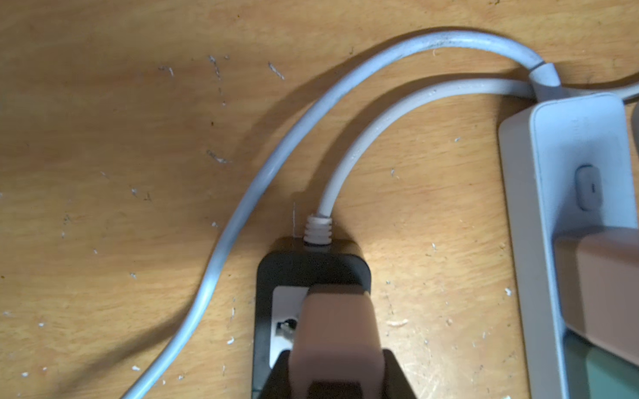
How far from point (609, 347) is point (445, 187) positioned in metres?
0.084

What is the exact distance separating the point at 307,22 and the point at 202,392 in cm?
18.6

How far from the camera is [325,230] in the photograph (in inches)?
5.28

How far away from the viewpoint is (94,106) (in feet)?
0.483

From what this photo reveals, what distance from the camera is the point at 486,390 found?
6.07 inches

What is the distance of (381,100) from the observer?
147 mm

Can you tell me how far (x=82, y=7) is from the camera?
14.5cm

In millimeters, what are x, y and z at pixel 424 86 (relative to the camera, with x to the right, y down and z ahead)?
(54, -54, 146)

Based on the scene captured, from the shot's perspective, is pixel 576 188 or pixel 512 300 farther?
pixel 512 300

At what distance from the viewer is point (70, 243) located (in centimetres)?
15.1

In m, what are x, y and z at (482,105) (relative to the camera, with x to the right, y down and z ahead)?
(0.084, -0.045, 0.147)

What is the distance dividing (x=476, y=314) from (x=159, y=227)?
0.171 meters

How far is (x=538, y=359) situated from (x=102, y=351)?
220 mm

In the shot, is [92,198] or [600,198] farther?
[92,198]

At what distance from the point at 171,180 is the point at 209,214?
0.080 ft

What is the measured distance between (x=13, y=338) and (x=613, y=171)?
0.294 m

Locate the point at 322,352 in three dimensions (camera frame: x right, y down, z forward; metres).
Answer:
(0.001, 0.036, 0.074)

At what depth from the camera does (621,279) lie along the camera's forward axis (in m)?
0.096

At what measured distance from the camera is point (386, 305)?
0.152 meters

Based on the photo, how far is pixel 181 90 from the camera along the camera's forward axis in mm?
147
